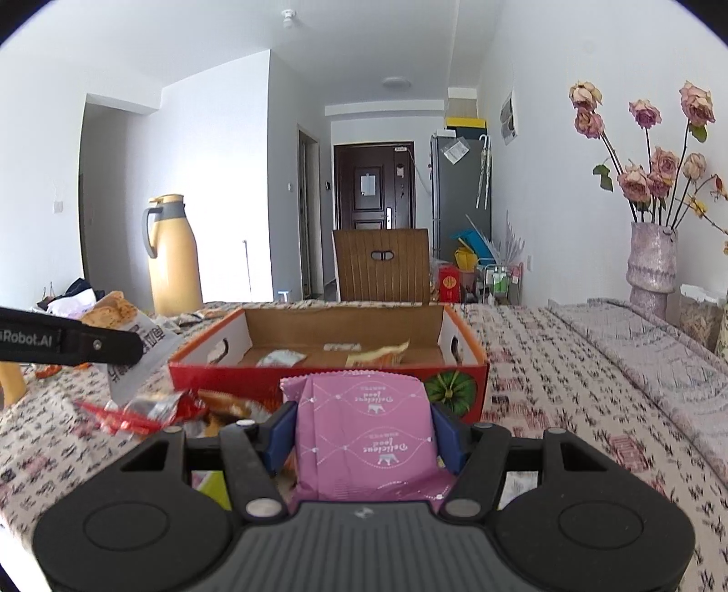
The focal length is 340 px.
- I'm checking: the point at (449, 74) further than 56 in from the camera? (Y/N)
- Y
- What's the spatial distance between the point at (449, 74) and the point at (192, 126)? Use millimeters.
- 2619 mm
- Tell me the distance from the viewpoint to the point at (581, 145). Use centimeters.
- 97.6 cm
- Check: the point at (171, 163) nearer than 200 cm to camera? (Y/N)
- N
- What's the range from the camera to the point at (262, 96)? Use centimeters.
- 239.7 cm
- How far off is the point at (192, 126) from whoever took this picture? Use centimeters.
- 253.8 cm
